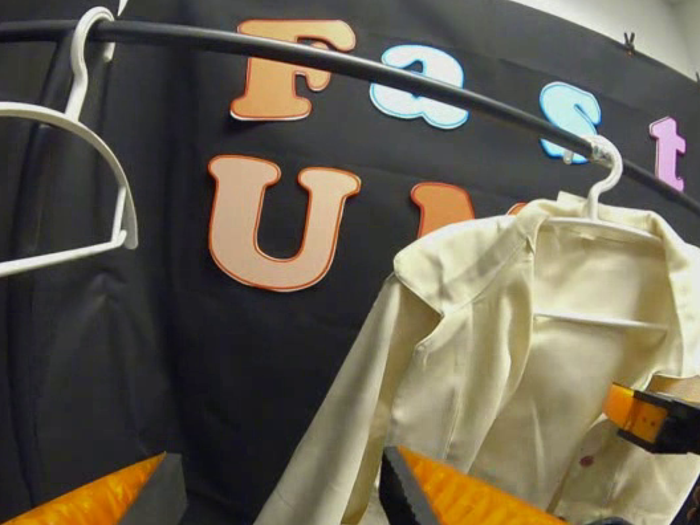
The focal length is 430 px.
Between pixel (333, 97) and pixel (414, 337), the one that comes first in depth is pixel (414, 337).
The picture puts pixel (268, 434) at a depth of 1017 millimeters.
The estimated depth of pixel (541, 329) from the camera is 389 millimeters.
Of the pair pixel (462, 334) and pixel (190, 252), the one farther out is pixel (190, 252).
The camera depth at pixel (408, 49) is 945 millimeters.
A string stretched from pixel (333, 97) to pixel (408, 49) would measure 263 millimeters.
